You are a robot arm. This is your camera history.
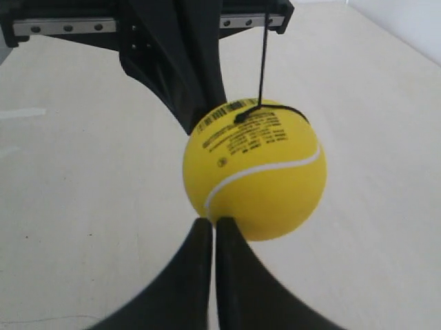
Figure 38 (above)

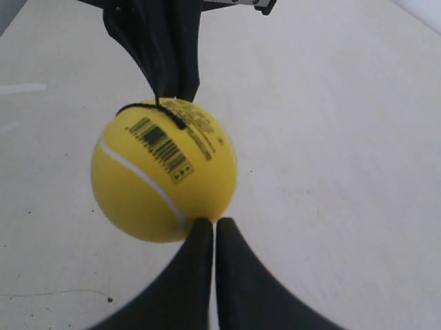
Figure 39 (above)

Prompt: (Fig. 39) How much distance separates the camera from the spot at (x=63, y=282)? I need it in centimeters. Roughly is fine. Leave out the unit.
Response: 24

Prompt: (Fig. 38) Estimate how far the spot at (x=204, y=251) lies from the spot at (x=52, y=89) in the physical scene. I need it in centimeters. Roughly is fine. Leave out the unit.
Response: 47

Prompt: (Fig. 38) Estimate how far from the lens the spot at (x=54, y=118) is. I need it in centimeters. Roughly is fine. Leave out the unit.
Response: 42

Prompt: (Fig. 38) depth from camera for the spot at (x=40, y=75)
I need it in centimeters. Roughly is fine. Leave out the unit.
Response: 51

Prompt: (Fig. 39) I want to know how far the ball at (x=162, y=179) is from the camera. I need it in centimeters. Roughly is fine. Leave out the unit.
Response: 11

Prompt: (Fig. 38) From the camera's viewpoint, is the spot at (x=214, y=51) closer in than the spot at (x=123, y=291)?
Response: yes

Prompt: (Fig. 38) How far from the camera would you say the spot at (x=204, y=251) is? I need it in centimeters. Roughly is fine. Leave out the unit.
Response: 9

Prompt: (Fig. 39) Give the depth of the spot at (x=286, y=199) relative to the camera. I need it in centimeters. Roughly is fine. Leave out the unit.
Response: 30

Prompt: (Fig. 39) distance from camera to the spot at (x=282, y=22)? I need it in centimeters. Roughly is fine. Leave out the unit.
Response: 59

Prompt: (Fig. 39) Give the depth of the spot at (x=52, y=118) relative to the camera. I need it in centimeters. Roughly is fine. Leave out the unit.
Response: 38

